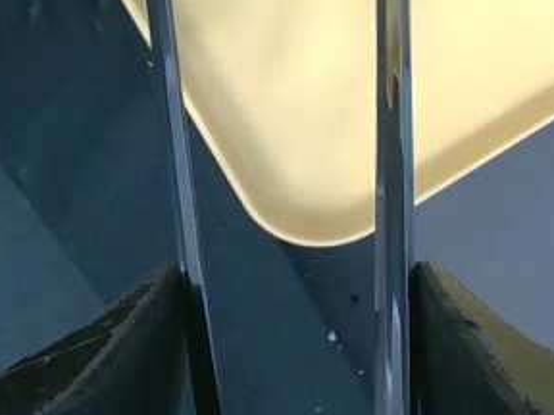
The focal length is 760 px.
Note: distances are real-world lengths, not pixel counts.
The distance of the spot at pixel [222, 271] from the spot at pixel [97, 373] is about 17.0 cm.
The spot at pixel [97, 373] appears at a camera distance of 9.1 cm.
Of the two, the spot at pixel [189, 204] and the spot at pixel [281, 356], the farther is the spot at pixel [281, 356].
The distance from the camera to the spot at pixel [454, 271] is 29.5 cm.
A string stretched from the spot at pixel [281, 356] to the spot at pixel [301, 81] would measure 10.5 cm.
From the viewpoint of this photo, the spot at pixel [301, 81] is 24.2 cm away.
